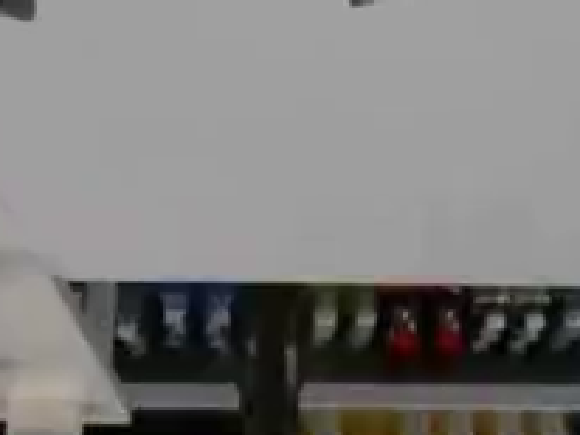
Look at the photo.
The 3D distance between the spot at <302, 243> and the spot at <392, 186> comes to 103mm.
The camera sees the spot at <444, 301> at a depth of 1424mm.
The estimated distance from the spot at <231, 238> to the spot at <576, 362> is 1233mm.
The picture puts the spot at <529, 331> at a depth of 1500mm.
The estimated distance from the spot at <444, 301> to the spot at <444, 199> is 929mm.
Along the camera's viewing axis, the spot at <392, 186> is 507mm out.
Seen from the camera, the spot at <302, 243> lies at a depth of 587mm.
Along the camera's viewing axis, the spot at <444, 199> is 522mm out.
